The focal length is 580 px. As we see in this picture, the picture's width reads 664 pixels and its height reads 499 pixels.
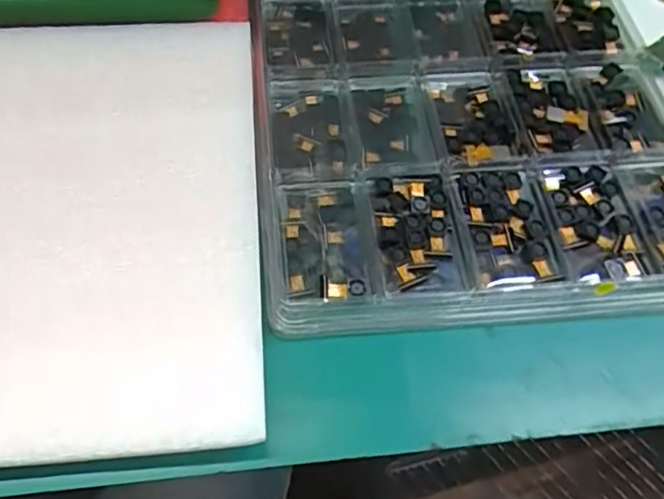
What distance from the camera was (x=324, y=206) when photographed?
266 millimetres

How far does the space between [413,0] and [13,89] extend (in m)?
0.225

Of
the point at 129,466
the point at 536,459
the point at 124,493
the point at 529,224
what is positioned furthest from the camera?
the point at 536,459

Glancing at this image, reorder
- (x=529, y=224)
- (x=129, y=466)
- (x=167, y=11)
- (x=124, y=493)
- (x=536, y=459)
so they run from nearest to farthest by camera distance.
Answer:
(x=129, y=466)
(x=529, y=224)
(x=167, y=11)
(x=124, y=493)
(x=536, y=459)

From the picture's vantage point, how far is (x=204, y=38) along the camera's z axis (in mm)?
301

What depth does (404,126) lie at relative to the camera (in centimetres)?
29.3

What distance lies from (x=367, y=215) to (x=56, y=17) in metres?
0.194

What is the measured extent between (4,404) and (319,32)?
0.788 feet

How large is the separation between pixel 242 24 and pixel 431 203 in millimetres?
143

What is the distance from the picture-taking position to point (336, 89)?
30.0 cm

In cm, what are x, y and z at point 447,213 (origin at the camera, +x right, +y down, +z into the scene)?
(5.2, -1.7, 26.2)

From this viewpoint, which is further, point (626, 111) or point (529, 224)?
point (626, 111)

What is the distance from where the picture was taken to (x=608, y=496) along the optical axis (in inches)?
22.14

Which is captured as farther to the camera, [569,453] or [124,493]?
[569,453]

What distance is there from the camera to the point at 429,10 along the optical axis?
0.338 m

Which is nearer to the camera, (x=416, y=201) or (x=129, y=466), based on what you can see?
(x=129, y=466)

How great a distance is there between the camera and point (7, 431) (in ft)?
0.669

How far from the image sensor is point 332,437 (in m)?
0.230

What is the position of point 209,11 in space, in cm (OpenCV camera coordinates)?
(-6.6, -12.8, 30.2)

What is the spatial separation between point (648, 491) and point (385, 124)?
0.488 meters

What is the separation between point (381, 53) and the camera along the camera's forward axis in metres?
0.314

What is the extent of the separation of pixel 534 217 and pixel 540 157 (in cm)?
3.5

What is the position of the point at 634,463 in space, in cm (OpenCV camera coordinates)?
(29.8, 21.0, 59.7)
